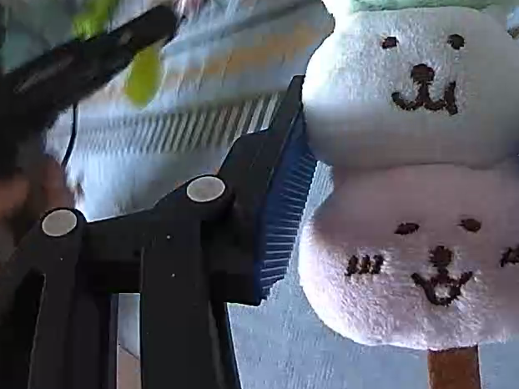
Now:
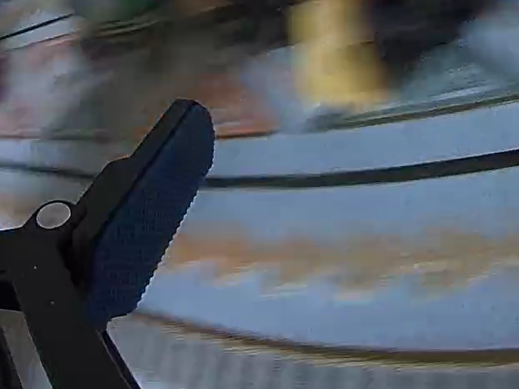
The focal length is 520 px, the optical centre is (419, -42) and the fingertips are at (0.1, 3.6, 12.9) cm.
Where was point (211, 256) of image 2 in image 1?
[287, 46]
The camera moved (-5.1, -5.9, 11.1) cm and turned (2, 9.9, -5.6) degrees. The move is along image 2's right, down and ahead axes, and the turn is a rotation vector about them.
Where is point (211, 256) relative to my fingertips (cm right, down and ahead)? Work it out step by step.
Match in image 1: (287, 46)
Lens distortion: too large to triangulate
Depth by eye ≈ 16.2 cm
Right of the camera ≈ -7.9 cm
Down from the camera ≈ 11.3 cm
From the fingertips = (right, down, depth) − fingertips = (-7.9, 11.3, 16.2) − (0.1, 3.6, 12.9) = (-8.0, 7.7, 3.3) cm
Would closing now pinch that exact spot? no
